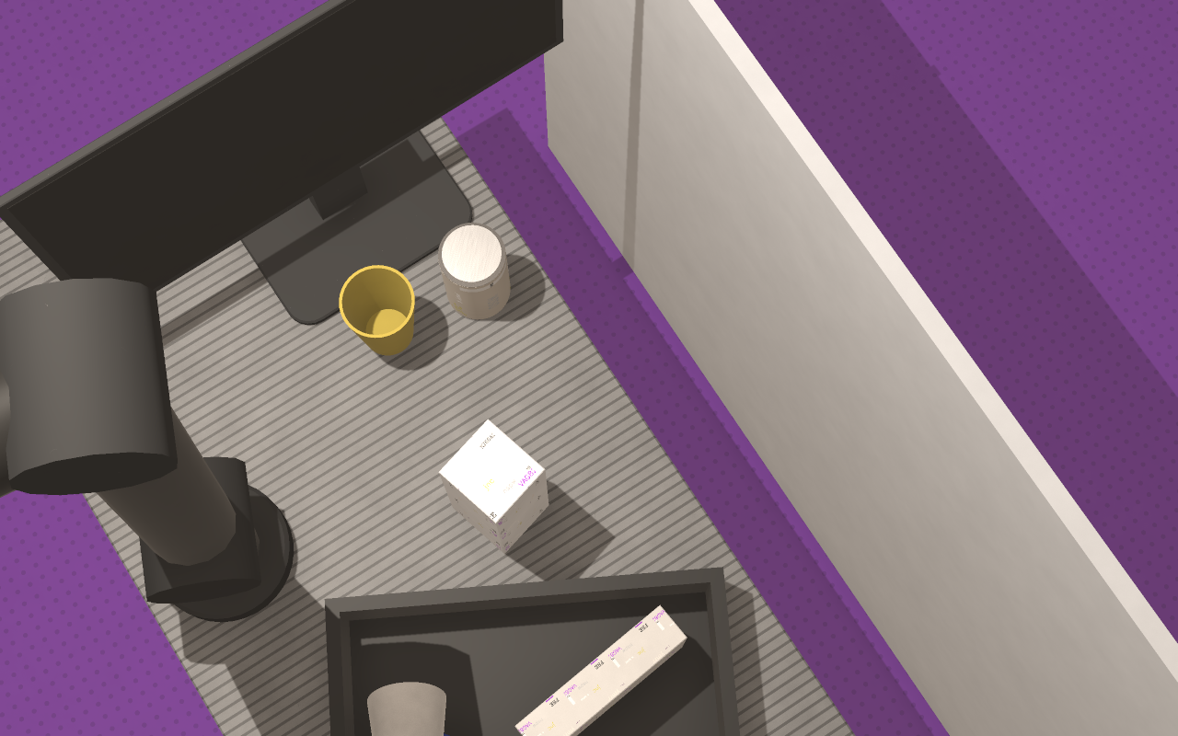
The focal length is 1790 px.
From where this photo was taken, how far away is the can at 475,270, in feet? 5.7 feet
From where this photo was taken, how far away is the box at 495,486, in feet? 5.3 feet
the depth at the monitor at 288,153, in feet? 5.4 feet
